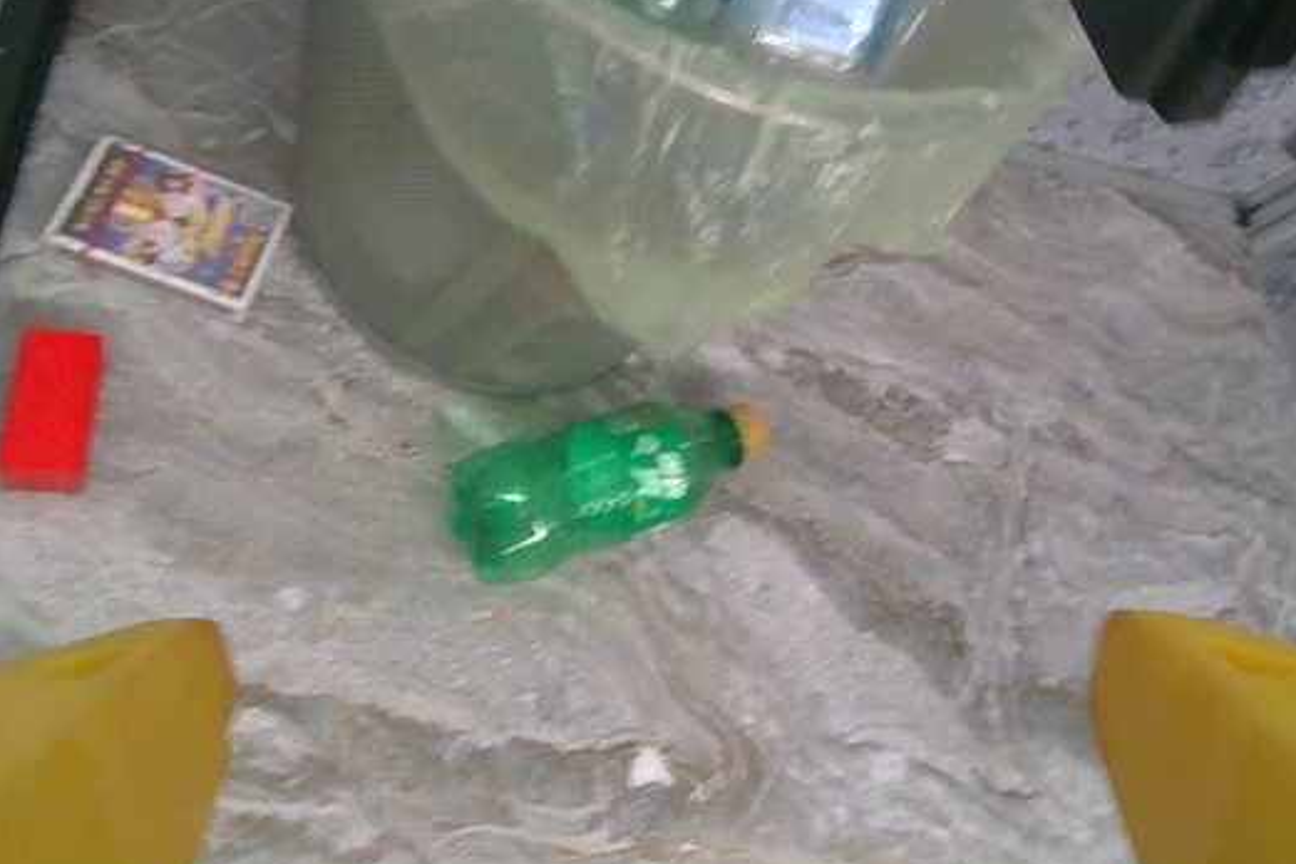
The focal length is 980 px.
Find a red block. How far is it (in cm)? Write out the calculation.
Position in the image: (48, 408)
Edge pixels: (36, 490), (63, 328)
Size in the image = sqrt((63 - 36)^2 + (490 - 328)^2) = 164 px
True size ≈ 6.5 cm
Distance = focal length * true size / size in the image = 980 * 6.5 / 164 = 38.8 cm
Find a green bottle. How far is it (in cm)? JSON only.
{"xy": [594, 490], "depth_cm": 43.0}
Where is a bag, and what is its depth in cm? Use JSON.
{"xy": [830, 207], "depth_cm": 25.2}
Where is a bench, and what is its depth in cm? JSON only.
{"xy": [954, 651], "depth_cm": 53.9}
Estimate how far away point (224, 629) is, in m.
0.40
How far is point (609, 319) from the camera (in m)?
0.28
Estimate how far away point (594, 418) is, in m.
0.46
